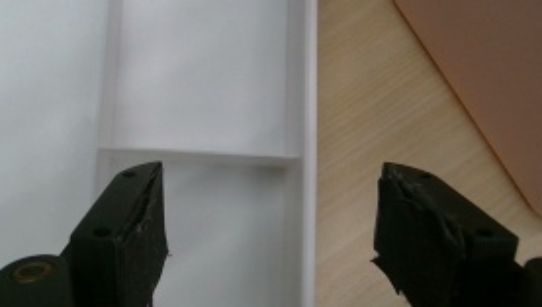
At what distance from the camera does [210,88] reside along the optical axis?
0.182 meters

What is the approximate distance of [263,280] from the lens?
0.173m

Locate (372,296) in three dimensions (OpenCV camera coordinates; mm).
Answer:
(43, 61, 181)

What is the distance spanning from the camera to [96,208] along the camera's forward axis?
0.077m

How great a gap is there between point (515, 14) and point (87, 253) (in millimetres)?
148

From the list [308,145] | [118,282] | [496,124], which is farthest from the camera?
[496,124]

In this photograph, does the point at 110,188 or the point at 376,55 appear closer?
the point at 110,188

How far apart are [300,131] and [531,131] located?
8.6 cm

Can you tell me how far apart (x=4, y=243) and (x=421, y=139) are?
0.594 feet

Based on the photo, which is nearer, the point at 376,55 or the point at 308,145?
the point at 308,145

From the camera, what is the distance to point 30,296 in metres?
0.058

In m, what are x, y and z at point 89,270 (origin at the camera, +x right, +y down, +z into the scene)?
(-0.031, 0.020, 0.068)

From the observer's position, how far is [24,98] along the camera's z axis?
16.8cm

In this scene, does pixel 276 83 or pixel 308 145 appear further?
pixel 276 83

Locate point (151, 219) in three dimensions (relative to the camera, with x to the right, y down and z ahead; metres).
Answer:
(-0.025, 0.014, 0.086)

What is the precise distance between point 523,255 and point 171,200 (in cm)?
15.7

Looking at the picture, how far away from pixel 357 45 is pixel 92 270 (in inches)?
6.36

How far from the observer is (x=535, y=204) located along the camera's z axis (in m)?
0.188

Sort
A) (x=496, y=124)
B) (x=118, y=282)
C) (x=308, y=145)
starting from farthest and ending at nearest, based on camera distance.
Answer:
(x=496, y=124) → (x=308, y=145) → (x=118, y=282)

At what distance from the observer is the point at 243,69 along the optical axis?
0.186m

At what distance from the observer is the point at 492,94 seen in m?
0.177

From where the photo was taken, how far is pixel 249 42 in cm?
18.9

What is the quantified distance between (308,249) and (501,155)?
10.1 centimetres
